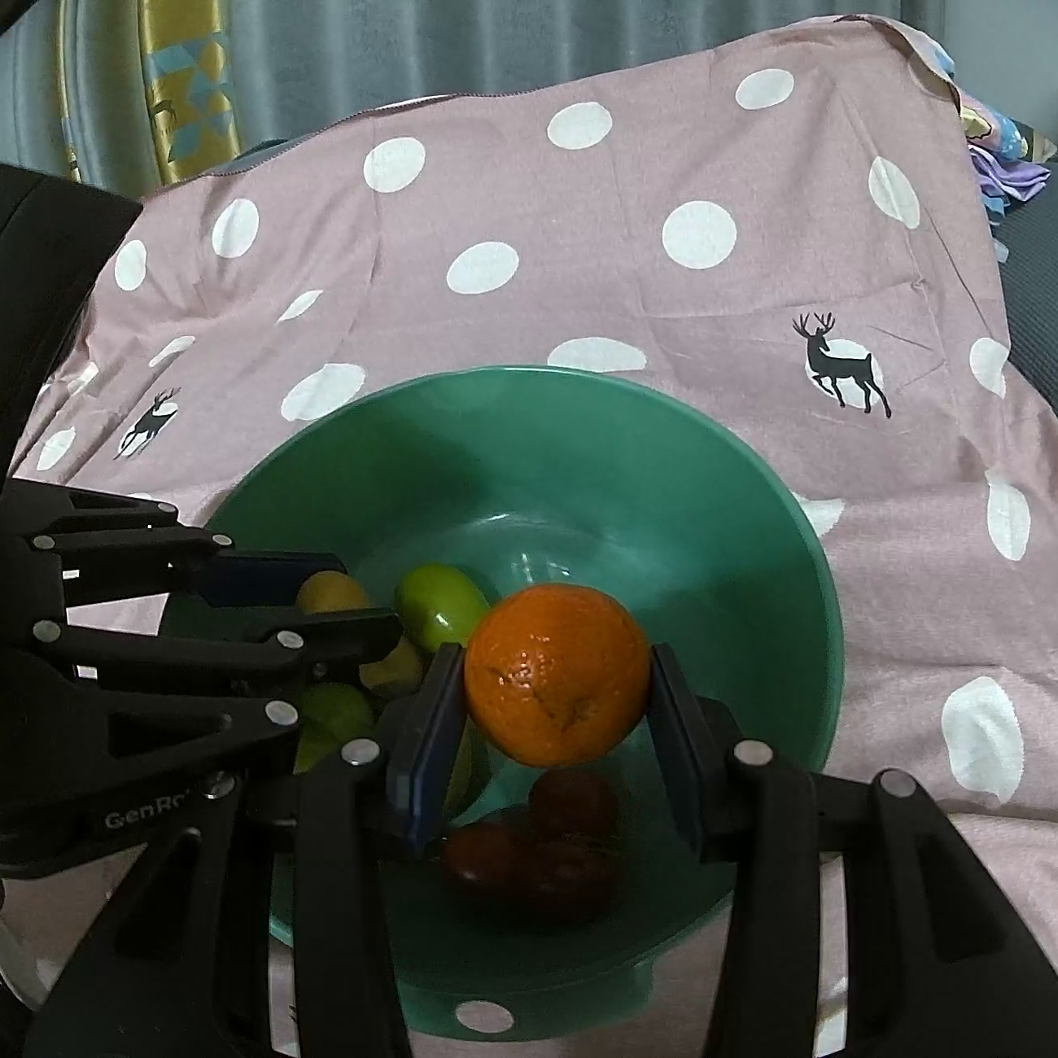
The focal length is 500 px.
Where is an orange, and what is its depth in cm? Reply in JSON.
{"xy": [556, 666], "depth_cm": 9.6}
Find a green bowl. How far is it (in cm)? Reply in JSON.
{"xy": [510, 475], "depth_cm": 21.7}
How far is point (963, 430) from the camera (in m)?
0.297
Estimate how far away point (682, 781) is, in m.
0.074
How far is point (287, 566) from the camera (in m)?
0.143
